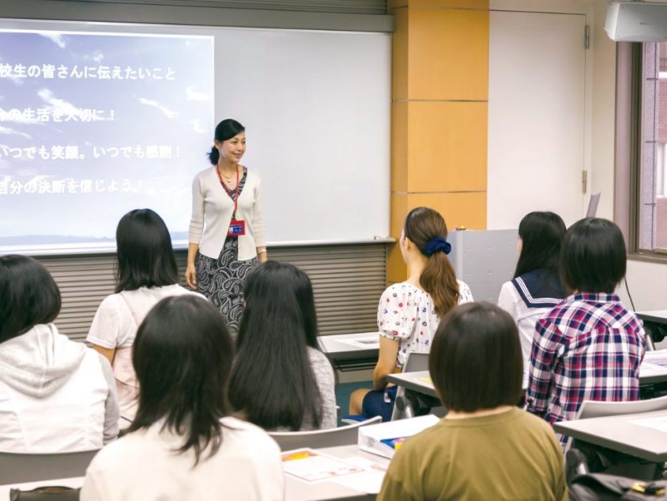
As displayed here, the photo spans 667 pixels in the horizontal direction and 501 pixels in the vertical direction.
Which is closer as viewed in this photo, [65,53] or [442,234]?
[442,234]

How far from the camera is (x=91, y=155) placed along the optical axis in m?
6.39

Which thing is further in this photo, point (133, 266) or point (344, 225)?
point (344, 225)

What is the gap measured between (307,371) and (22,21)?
410cm

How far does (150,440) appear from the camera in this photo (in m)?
1.88

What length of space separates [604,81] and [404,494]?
21.5ft

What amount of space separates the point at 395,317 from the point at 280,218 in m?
2.82

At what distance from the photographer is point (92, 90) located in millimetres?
6363

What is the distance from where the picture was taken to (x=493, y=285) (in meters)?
7.16

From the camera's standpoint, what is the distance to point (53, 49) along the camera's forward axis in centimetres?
624

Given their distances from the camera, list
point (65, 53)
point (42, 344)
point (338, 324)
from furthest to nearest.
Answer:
1. point (338, 324)
2. point (65, 53)
3. point (42, 344)

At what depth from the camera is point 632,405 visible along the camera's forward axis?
3.38 m

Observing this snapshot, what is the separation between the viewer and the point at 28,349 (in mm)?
2875

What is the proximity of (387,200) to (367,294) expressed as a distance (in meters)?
0.71

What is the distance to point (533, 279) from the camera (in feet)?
13.9

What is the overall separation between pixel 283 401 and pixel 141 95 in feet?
13.3

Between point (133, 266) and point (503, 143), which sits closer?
point (133, 266)

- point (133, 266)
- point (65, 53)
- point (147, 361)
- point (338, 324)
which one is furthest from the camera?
point (338, 324)

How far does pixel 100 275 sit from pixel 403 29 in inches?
108

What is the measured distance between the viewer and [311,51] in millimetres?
7100

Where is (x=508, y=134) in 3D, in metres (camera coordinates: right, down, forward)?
(1.34, -0.88, 7.86)

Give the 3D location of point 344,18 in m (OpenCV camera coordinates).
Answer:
(0.07, -1.62, 7.15)

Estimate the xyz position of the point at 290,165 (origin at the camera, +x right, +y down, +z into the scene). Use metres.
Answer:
(-0.30, -0.59, 7.08)
